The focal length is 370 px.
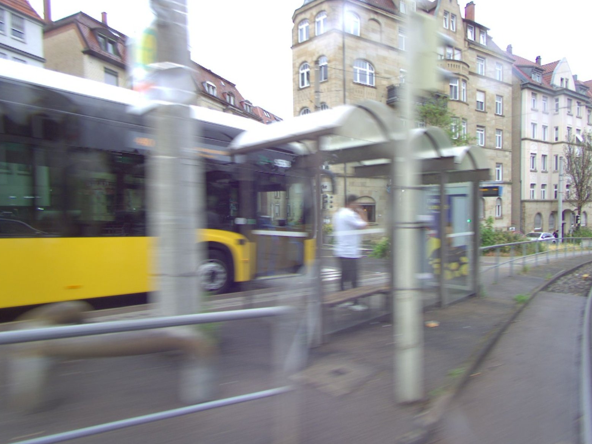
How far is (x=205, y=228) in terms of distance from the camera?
11.6 feet

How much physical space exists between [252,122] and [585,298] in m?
7.11

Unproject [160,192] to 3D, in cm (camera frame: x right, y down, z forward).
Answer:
(-128, -27, 345)

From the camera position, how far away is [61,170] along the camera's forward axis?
4873 millimetres

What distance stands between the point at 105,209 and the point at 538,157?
170 ft

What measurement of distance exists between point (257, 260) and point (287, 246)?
2.48 feet

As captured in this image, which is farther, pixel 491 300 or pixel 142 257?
pixel 491 300

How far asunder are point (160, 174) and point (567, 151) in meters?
50.9

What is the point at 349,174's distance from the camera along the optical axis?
28.4 m

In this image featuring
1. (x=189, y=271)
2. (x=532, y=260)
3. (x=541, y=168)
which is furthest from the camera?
(x=541, y=168)

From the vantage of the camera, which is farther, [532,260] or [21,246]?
[532,260]

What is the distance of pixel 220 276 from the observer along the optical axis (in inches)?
268

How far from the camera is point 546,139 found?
1826 inches

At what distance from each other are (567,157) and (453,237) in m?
46.1

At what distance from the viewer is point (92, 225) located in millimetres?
5127

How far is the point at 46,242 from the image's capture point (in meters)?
4.72

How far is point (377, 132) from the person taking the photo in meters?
5.18

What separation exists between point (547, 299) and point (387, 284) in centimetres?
377

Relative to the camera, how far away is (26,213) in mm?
4610

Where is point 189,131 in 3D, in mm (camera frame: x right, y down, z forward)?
(-1029, -835, 3548)

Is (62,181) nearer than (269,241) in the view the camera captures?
Yes

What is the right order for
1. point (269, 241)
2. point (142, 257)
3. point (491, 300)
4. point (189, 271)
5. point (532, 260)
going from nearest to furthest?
point (189, 271) → point (142, 257) → point (491, 300) → point (269, 241) → point (532, 260)

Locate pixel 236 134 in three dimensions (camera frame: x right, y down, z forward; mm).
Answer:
(-818, -1161, 5098)
